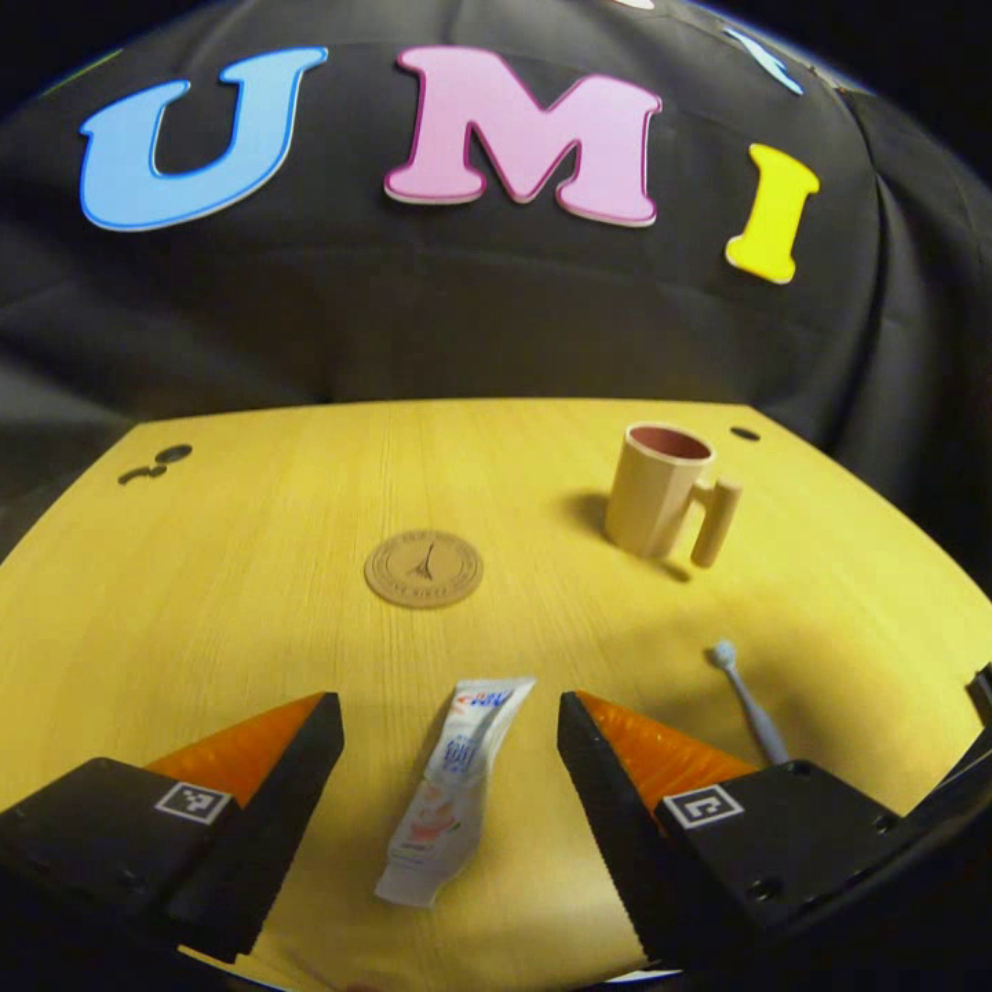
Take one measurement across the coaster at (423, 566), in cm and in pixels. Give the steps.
Real size ≈ 9.2 cm
Edges: (364, 569), (481, 569)
Apparent size = 481 - 364 = 117 px
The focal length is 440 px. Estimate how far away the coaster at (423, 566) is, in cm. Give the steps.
Distance = focal length * real size / apparent size = 440 * 9.2 / 117 = 34.6 cm
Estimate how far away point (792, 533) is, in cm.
37.6
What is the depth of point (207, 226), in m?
0.37
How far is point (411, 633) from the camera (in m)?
0.28
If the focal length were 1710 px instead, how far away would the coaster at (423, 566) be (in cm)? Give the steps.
Distance = focal length * real size / apparent size = 1710 * 9.2 / 117 = 134.5 cm
